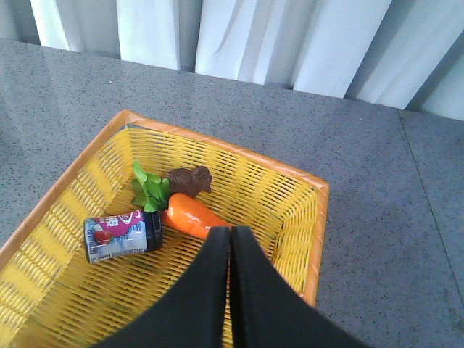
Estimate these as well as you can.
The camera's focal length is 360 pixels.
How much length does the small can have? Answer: About 7.9 cm.
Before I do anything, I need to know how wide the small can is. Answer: About 4.2 cm.
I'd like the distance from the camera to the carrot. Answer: About 40.0 cm.
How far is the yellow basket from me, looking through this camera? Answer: About 36.7 cm.
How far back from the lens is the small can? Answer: About 38.0 cm.
